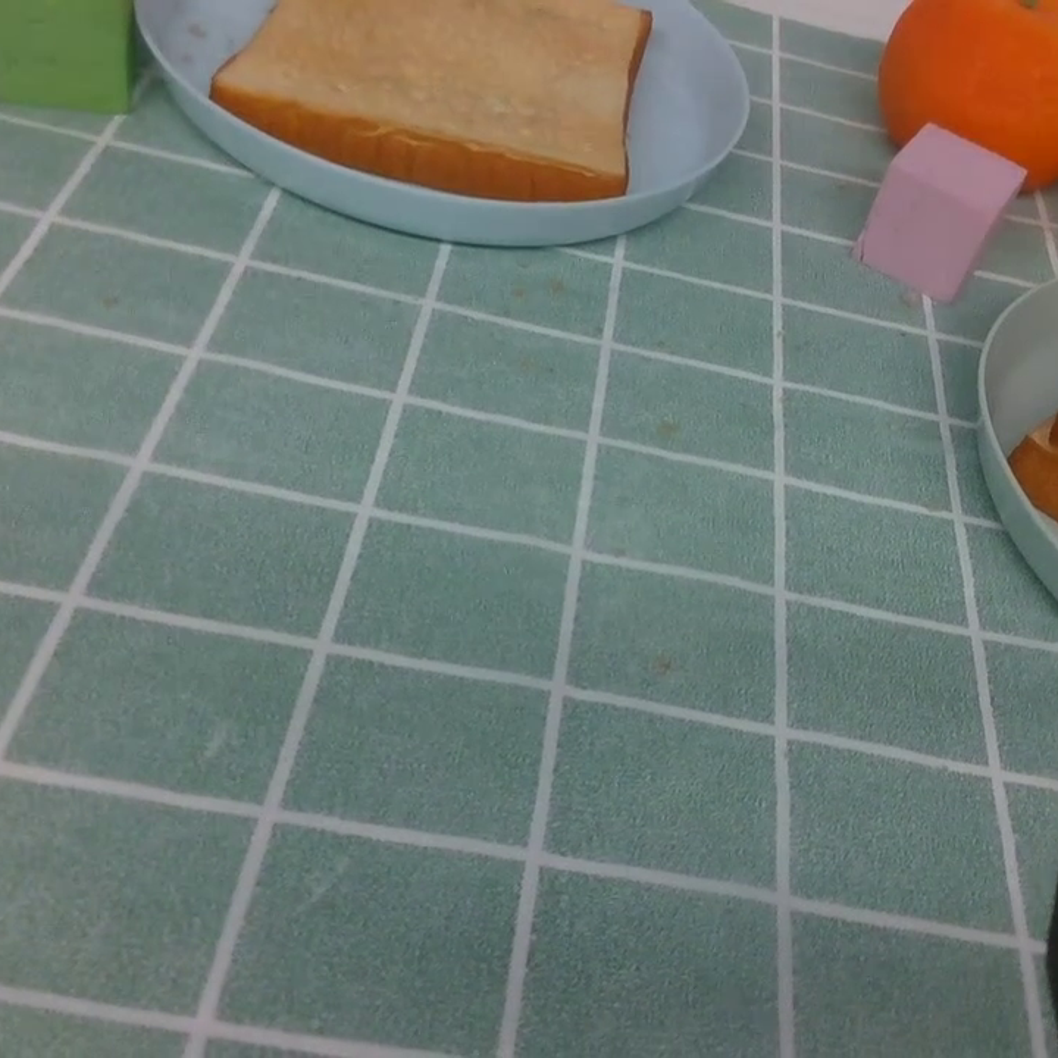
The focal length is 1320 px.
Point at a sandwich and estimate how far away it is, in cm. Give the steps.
Location: (459, 97)
Endpoints: (212, 100), (629, 100)
Size in pixels = 629 − 212 = 417 px
Real size ≈ 12.3 cm
Distance = focal length × real size / size in pixels = 1320 × 12.3 / 417 = 38.9 cm
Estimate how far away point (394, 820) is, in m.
0.25
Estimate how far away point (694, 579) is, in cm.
32.1
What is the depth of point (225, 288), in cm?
36.0
